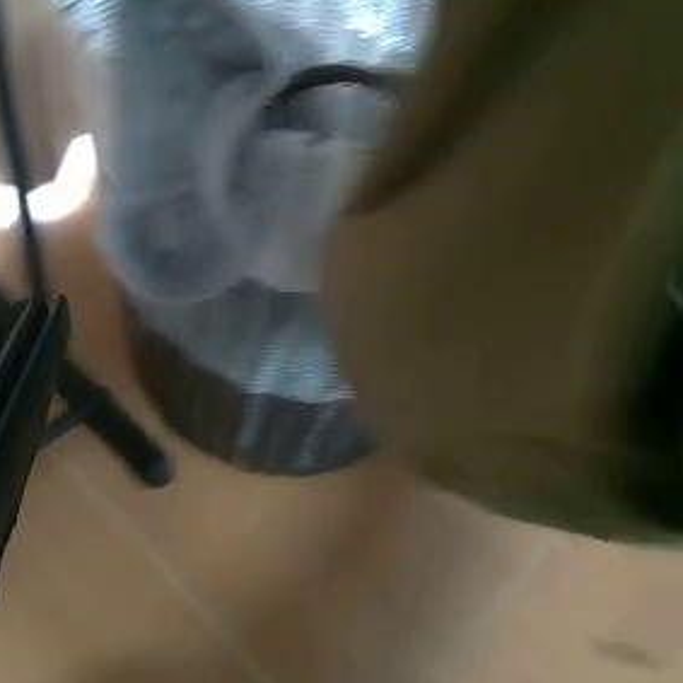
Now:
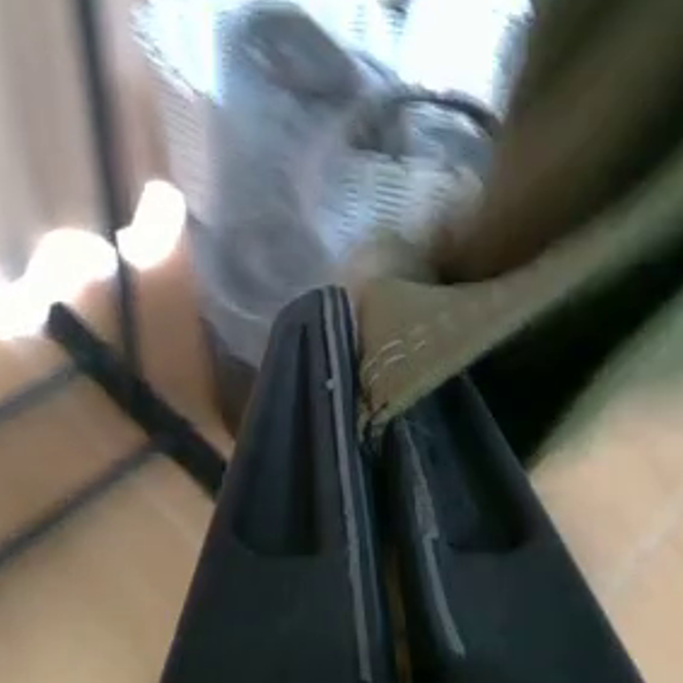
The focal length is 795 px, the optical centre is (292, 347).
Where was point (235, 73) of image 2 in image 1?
[132, 39]
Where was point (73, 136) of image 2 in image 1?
out of view
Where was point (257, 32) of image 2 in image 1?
out of view
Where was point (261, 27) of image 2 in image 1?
out of view
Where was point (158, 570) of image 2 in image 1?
[73, 548]
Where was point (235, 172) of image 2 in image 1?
[135, 147]
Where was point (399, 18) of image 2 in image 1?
out of view
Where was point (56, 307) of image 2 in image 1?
out of view
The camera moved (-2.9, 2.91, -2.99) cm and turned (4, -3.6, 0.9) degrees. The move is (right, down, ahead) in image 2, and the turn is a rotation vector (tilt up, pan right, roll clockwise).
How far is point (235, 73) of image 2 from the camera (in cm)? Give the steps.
Match in image 1: (132, 39)
Lens distortion: small
With the camera's turn undone = (132, 39) rotated by (-4, 3.6, -0.9) degrees = (182, 106)
Shift in x = 182 - 235 = -53 px
Pixels from centre = 182 - 292 = -110 px
Depth = (focal length * move right - pixels from centre * move ahead) / shift = (795 * (-2.9) - (-110) * (-2.99)) / (-53) = (-2305.5 - 328.9) / (-53) = -2634.4 / (-53) = 49.7 cm
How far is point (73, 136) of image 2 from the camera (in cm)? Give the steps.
Match in image 1: out of view, so can't triangulate
Depth ~ 101.2 cm
